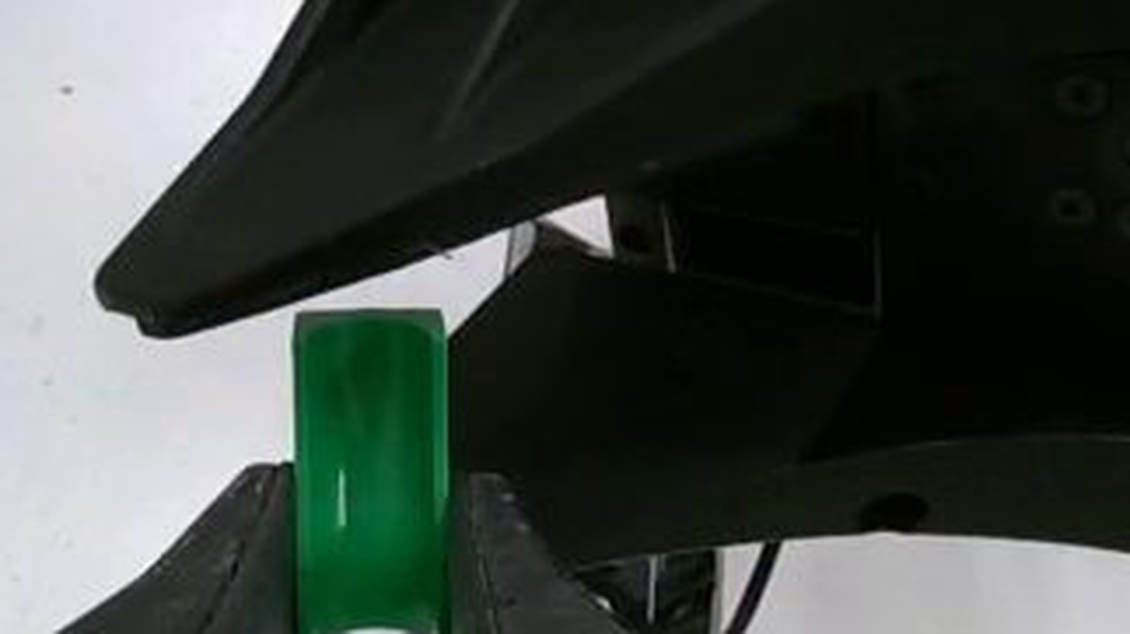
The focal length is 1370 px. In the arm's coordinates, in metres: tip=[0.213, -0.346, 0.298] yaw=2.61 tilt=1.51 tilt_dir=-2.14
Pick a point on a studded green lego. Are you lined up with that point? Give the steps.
Studded green lego: at (369, 366)
Spot straight below the gripper: (369, 498)
Gap right in the image ≈ -0.007 m
Gap up in the image ≈ 0.008 m
Image right, in the arm's axes = (cos(yaw), sin(yaw)) = (cos(2.61), sin(2.61)) = (-0.862, 0.507)
Image up, in the arm's axes = (-sin(yaw), cos(yaw)) = (-0.507, -0.862)
Move = gap right · image right + gap up · image up = -0.007 · (-0.862, 0.507) + 0.008 · (-0.507, -0.862) = (0.002, -0.010) m
Goal = tip + move = (0.213, -0.346) + (0.002, -0.010) = (0.215, -0.356) m
Length of the move = √(0.002² + (-0.010)²) = 0.010 m
Lined up (within 0.02 m)? 0.010 < 0.02, so yes
